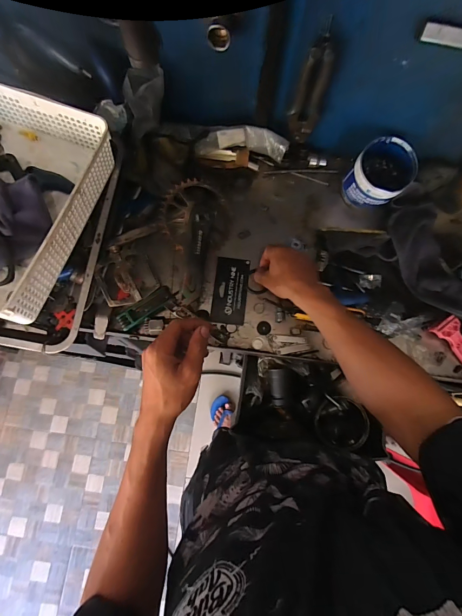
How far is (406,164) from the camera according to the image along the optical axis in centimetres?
59.8

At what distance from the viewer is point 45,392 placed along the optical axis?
135.5 centimetres

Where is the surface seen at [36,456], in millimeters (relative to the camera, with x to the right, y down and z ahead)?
(-792, 602, 1282)

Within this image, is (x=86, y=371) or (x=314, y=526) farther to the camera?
(x=86, y=371)

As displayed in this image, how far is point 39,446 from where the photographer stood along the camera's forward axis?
1.29 metres

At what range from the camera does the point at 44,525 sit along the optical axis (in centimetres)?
125.0

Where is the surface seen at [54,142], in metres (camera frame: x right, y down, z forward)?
(-0.299, -0.281, 0.534)

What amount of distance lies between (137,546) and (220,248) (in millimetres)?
471

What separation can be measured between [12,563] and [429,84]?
188.6 centimetres

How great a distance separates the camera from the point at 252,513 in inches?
12.50

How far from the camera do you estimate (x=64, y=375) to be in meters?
1.36

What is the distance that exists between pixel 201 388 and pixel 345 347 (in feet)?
3.31

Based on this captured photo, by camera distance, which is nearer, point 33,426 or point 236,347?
point 236,347

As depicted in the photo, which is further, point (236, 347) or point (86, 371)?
point (86, 371)

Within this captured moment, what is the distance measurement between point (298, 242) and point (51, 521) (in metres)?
1.44

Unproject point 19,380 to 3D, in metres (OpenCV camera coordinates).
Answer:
(-0.912, 0.313, 1.356)

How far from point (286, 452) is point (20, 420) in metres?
1.30

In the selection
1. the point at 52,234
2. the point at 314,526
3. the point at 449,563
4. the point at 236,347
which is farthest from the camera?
the point at 236,347

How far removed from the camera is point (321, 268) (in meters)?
0.59

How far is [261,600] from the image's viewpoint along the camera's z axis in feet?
0.69

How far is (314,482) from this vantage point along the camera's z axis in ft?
1.22

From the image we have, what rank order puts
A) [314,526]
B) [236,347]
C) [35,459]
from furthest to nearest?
[35,459]
[236,347]
[314,526]

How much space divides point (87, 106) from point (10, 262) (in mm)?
327
